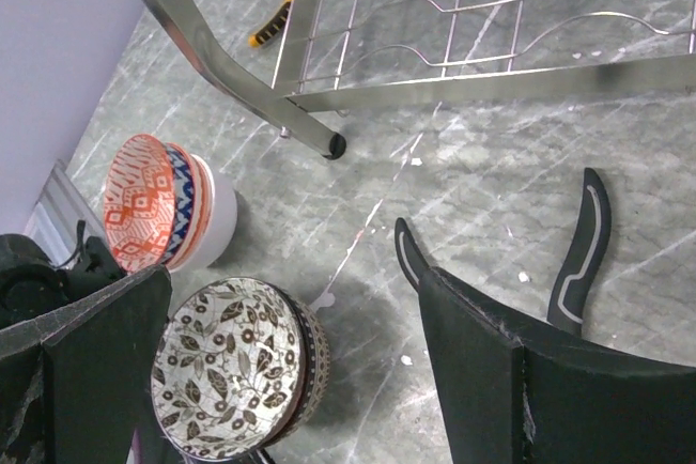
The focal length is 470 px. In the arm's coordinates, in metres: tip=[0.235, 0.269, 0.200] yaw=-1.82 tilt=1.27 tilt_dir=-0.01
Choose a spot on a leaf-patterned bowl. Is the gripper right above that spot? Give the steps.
Leaf-patterned bowl: at (229, 366)
Spot straight below the gripper: (485, 321)
Gap right in the image ≈ -0.182 m
Gap up in the image ≈ -0.027 m
Image right, in the arm's axes = (cos(yaw), sin(yaw)) = (cos(-1.82), sin(-1.82)) = (-0.247, -0.969)
Image up, in the arm's axes = (-sin(yaw), cos(yaw)) = (0.969, -0.247)
Move = gap right * image right + gap up * image up = -0.182 * (-0.247, -0.969) + (-0.027) * (0.969, -0.247) = (0.019, 0.183) m
Target = tip + move = (0.235, 0.269) + (0.019, 0.183) = (0.254, 0.452) m
Distance to move = sqrt(0.019^2 + 0.183^2) = 0.184 m
Lined up (within 0.02 m)? 0.184 >= 0.02, so no
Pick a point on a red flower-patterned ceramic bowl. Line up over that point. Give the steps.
Red flower-patterned ceramic bowl: at (138, 205)
Spot straight below the gripper: (485, 321)
Gap right in the image ≈ -0.294 m
Gap up in the image ≈ 0.120 m
Image right, in the arm's axes = (cos(yaw), sin(yaw)) = (cos(-1.82), sin(-1.82)) = (-0.247, -0.969)
Image up, in the arm's axes = (-sin(yaw), cos(yaw)) = (0.969, -0.247)
Move = gap right * image right + gap up * image up = -0.294 * (-0.247, -0.969) + 0.120 * (0.969, -0.247) = (0.189, 0.255) m
Target = tip + move = (0.235, 0.269) + (0.189, 0.255) = (0.424, 0.524) m
Distance to move = sqrt(0.189^2 + 0.255^2) = 0.317 m
Lined up to begin with (within 0.02 m)? 0.317 >= 0.02, so no
